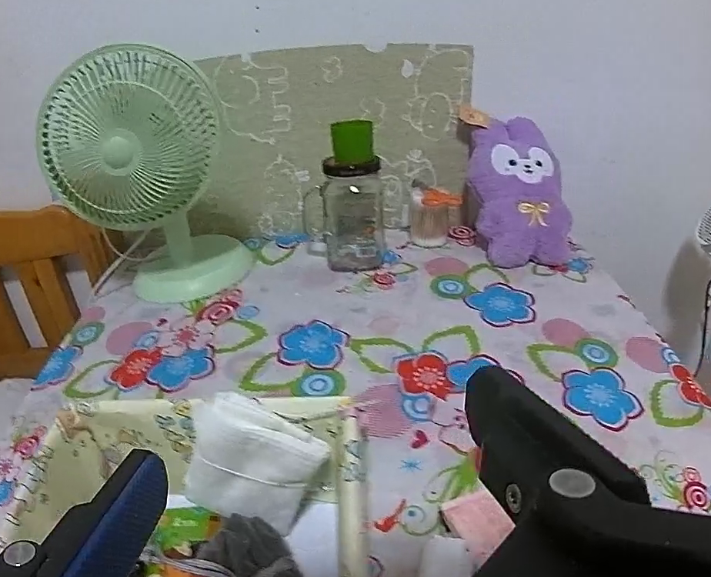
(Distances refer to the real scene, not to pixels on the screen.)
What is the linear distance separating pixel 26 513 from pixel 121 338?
0.33 meters

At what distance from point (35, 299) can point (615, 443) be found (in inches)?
35.79

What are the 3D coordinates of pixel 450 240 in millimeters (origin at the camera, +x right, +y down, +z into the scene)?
(140, -72, 690)

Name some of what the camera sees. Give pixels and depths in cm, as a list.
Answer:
- folded white cloth (252, 464): 24.8 cm
- green packet (183, 525): 25.8 cm
- purple plush rabbit (522, 195): 58.9 cm
- green desk fan (137, 168): 44.5 cm
- small bottle (429, 218): 64.9 cm
- pale yellow fabric storage box (352, 521): 19.8 cm

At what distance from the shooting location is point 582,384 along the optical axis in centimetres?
40.3

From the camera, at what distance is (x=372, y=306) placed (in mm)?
538

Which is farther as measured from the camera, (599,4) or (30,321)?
(30,321)

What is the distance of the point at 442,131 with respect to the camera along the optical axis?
672mm

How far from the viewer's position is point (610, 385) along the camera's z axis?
397 mm

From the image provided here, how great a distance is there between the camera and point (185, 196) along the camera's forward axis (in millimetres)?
499

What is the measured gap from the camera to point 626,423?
1.158ft

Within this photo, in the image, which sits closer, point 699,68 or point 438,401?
point 438,401

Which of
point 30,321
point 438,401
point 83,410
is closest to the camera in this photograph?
point 83,410

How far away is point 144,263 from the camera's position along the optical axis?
24.90 inches

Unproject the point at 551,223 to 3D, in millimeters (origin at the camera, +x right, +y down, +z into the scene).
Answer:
(259, -89, 588)

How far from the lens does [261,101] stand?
2.095 feet

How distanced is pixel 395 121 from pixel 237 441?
0.55 m

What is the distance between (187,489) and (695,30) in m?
0.95
